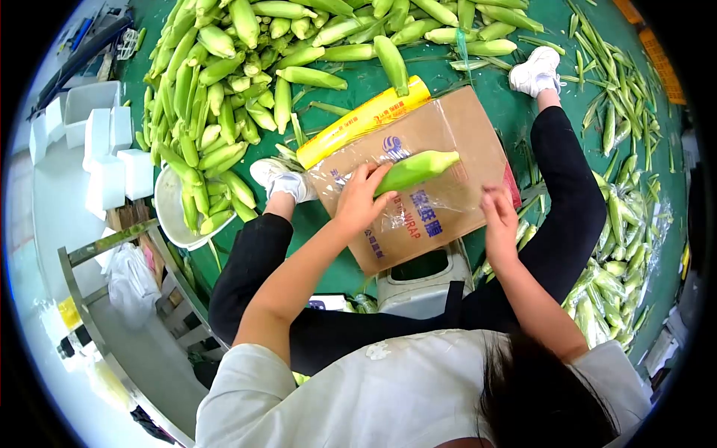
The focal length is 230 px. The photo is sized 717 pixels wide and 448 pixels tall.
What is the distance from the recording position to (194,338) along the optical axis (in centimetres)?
106.2

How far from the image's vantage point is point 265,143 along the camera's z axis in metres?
0.744

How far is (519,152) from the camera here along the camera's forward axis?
57.4 centimetres

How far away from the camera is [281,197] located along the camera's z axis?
627 millimetres

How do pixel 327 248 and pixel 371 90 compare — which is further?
pixel 371 90

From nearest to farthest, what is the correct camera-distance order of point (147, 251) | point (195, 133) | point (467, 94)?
1. point (467, 94)
2. point (195, 133)
3. point (147, 251)

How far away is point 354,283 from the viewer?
2.662 feet

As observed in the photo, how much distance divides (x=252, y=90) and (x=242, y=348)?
725 mm

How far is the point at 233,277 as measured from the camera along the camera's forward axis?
17.30 inches

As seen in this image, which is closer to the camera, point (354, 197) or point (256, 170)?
point (354, 197)

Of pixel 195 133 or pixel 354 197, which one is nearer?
pixel 354 197

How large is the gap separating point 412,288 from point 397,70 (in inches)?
21.26

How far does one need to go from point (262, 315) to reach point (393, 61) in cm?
63.1

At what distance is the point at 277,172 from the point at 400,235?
407 mm

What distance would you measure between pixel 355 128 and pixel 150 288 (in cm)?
135.7

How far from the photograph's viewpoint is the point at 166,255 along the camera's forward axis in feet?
2.798

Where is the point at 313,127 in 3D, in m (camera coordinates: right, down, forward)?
(-0.135, -0.300, 0.692)

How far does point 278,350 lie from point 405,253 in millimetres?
363

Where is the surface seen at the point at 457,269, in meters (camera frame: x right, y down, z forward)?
(0.247, 0.118, 0.504)

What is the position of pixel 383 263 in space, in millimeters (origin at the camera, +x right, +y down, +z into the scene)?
(70, 104, 551)

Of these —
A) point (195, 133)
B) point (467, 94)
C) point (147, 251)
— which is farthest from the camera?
point (147, 251)

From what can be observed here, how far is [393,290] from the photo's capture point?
0.516m

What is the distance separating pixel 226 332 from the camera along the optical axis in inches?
14.12
